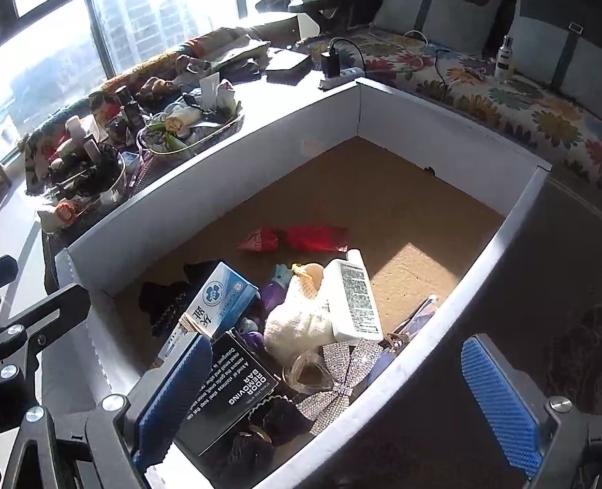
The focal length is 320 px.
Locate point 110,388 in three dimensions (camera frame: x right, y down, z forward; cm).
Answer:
(-14.3, 10.4, 18.7)

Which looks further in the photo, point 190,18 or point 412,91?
point 190,18

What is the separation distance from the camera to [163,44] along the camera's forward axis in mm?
2383

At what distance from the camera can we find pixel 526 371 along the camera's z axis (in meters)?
0.241

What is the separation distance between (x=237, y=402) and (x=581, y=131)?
1.048 m

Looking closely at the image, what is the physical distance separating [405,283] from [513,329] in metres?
0.132

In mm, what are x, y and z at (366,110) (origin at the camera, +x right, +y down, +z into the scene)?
(99, -210, 461)

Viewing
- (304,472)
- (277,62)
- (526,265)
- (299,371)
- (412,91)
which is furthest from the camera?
(277,62)

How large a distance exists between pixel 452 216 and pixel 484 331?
0.161 m

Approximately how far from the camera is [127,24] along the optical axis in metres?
2.003

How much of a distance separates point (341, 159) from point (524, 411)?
0.447 meters

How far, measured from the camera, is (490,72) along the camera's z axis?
0.865 metres

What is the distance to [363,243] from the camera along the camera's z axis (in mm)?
365

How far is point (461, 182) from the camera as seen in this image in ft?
1.301

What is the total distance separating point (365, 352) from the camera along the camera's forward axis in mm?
239

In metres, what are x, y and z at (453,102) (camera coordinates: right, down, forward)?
(0.431, -0.416, 0.782)

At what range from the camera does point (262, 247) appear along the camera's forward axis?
0.358 metres

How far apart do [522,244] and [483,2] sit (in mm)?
1207

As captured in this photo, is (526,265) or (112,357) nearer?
(112,357)

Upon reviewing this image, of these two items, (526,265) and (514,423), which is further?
(526,265)

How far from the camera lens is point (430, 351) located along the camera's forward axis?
181 millimetres

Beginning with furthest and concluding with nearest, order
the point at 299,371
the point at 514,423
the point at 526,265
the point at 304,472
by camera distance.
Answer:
the point at 526,265
the point at 299,371
the point at 304,472
the point at 514,423

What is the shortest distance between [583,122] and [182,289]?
1135 mm
